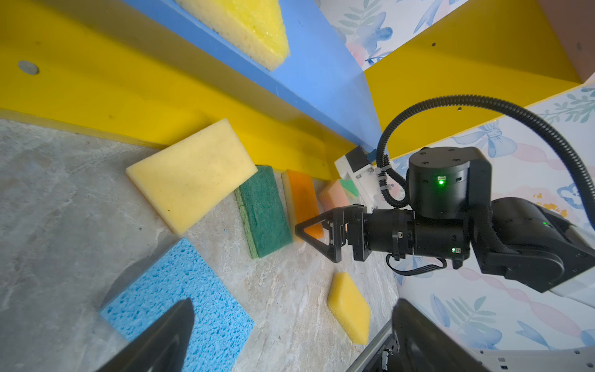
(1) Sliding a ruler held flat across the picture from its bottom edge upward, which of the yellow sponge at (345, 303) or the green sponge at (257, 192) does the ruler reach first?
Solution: the yellow sponge
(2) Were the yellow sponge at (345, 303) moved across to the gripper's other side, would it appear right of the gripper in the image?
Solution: no
